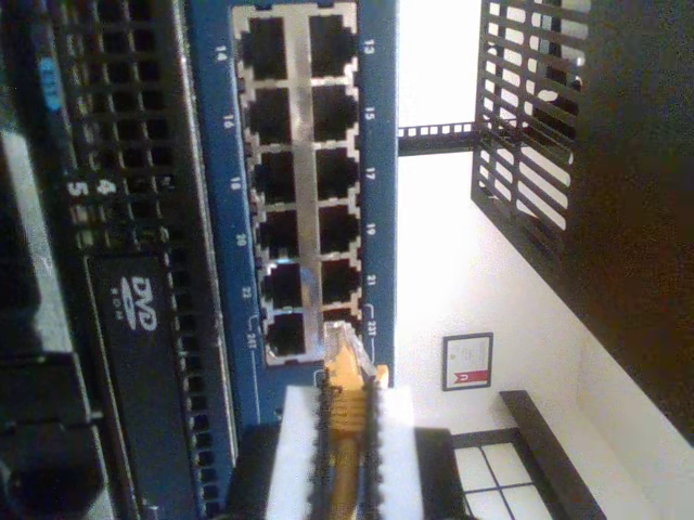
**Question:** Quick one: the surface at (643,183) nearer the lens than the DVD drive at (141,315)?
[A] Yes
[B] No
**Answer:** B

